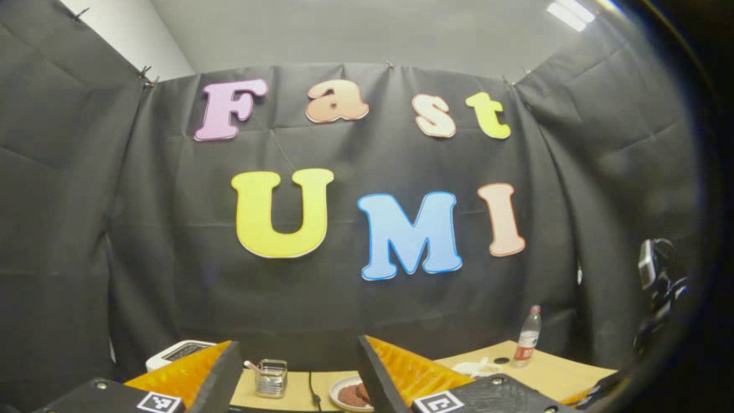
Q1. Find the depth of the point at (87, 308). Use a full sentence.
A1. By my estimate, the point at (87, 308) is 16.6 in from the camera.

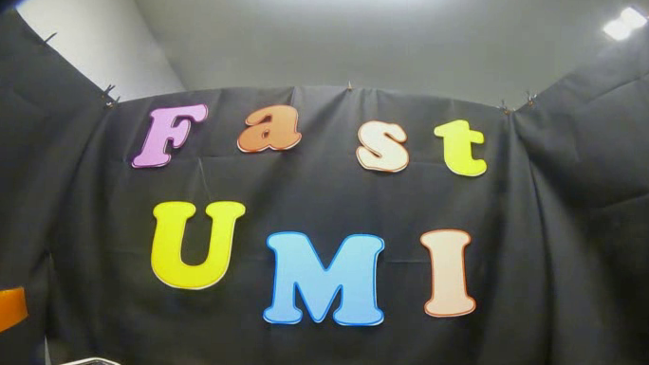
Q2. Find the depth of the point at (216, 161). Use a full sentence.
A2. By my estimate, the point at (216, 161) is 41.7 in from the camera.

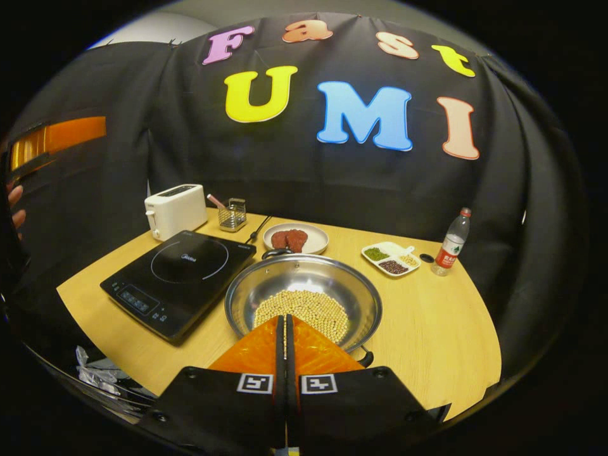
Q3. Find the depth of the point at (346, 204). Use a full sentence.
A3. By my estimate, the point at (346, 204) is 31.0 in from the camera.

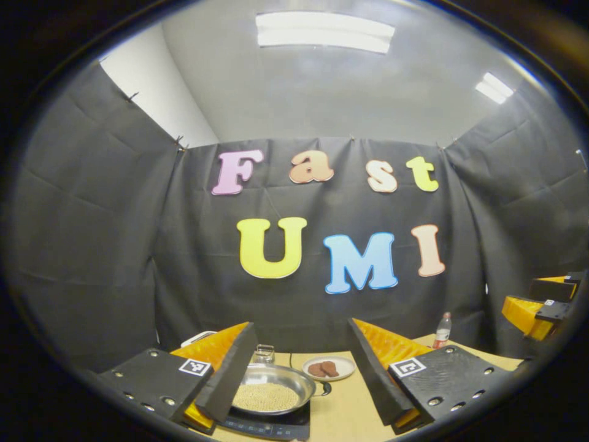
Q4. Find the depth of the grey ceiling at pixel (327, 92). Use a full sentence.
A4. By my estimate, the grey ceiling at pixel (327, 92) is 76.4 in from the camera.

